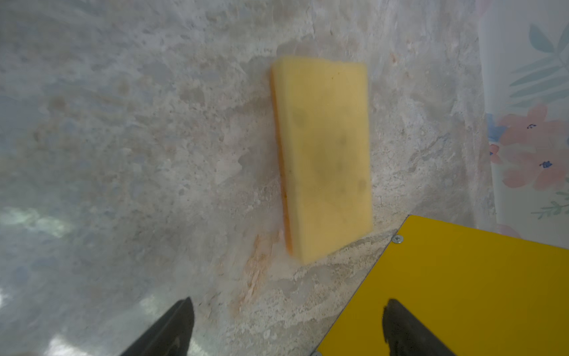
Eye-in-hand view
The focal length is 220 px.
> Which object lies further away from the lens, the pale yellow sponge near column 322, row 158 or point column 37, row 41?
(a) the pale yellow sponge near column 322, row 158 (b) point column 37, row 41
(a) the pale yellow sponge near column 322, row 158
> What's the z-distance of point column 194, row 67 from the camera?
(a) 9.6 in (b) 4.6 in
(b) 4.6 in
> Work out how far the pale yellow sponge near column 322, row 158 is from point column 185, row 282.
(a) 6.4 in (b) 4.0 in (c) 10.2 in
(b) 4.0 in
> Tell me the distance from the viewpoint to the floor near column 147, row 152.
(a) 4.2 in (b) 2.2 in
(a) 4.2 in
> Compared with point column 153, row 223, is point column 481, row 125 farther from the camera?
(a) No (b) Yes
(b) Yes
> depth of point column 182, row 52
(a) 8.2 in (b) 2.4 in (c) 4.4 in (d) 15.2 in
(c) 4.4 in
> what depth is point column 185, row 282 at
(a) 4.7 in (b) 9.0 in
(a) 4.7 in
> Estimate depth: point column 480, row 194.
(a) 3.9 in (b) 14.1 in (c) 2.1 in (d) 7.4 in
(b) 14.1 in
